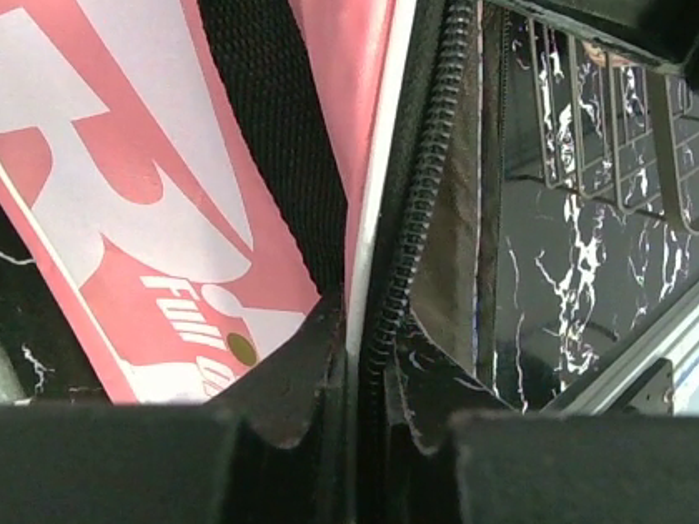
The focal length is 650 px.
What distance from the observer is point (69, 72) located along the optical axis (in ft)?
0.64

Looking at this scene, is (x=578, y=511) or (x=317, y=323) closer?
(x=578, y=511)

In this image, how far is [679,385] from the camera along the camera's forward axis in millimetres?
647

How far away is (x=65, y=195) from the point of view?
0.712 ft

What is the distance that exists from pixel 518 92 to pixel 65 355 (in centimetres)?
29.8

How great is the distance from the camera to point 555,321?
47.8 centimetres

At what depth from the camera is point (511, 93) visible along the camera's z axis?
39.9 centimetres

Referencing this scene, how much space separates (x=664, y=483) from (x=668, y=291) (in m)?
0.64

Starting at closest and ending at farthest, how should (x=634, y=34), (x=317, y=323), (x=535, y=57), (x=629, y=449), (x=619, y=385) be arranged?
(x=629, y=449) → (x=317, y=323) → (x=634, y=34) → (x=535, y=57) → (x=619, y=385)

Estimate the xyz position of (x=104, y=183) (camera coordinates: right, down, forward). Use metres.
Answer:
(-0.079, -0.025, 0.211)

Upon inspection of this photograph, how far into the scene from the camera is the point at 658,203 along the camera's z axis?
55.2 cm

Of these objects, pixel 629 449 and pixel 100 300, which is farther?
pixel 100 300

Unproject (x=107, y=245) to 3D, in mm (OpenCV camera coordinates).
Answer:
(-82, -6, 221)

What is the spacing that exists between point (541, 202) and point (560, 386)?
5.98 inches

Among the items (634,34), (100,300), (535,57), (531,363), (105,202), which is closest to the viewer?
(634,34)

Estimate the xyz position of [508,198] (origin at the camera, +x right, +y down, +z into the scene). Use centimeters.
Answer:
(10.3, -4.1, 41.5)

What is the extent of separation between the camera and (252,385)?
0.09 meters

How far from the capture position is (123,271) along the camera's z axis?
0.22 metres

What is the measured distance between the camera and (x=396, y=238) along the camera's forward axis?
0.11m

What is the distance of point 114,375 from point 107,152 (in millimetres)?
91

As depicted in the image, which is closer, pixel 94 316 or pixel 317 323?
pixel 317 323

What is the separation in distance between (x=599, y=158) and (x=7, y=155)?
40.2cm

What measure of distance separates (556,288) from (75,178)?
1.168ft
